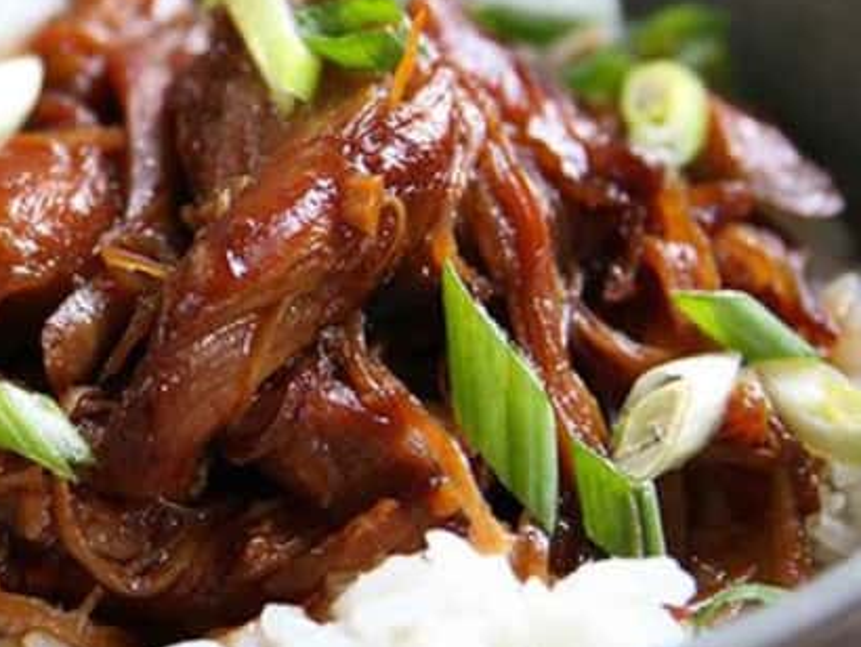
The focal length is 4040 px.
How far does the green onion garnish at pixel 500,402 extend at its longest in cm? 2.7 cm
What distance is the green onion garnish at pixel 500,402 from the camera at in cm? 38.5 cm
